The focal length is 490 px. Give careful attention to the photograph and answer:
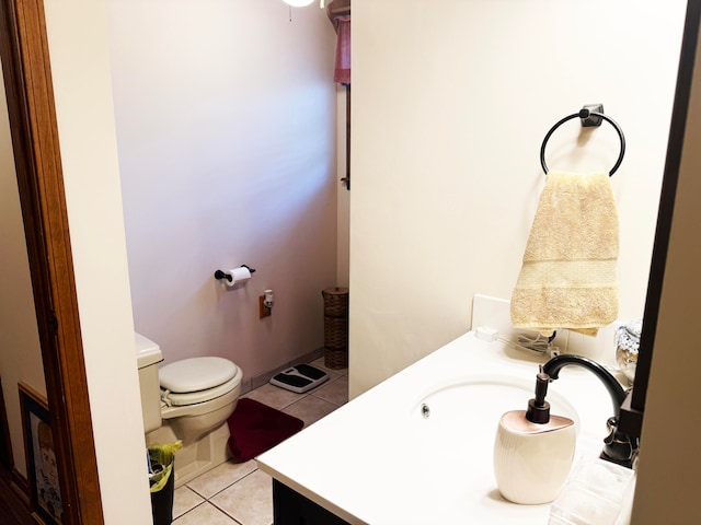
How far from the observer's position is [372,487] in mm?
807

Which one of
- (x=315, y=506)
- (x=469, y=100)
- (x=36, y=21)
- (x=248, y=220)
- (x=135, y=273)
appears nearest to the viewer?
(x=315, y=506)

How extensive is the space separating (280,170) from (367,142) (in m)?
1.42

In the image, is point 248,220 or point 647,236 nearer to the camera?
point 647,236

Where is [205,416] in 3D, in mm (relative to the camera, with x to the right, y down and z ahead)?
(-637, 676, 2156)

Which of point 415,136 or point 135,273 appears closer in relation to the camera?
point 415,136

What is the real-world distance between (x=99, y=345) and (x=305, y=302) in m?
2.01

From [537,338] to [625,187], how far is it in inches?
18.1

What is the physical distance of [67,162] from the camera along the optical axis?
4.10 ft

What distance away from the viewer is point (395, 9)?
1.49 m

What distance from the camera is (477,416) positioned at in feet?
4.01

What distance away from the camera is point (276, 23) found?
9.17 ft

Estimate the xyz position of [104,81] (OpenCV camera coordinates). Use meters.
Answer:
(-0.65, -0.48, 1.30)

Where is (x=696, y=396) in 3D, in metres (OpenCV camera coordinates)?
(0.21, 0.08, 0.29)

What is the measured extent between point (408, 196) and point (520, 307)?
53 centimetres

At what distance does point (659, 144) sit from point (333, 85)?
2444 millimetres

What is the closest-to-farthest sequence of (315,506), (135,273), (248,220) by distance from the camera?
(315,506)
(135,273)
(248,220)

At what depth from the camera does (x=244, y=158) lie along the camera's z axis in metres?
2.75

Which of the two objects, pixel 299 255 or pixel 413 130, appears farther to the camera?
pixel 299 255

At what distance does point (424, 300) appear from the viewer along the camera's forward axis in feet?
5.28

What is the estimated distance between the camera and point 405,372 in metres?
1.23

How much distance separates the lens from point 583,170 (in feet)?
4.16

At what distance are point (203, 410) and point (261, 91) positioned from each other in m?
1.74
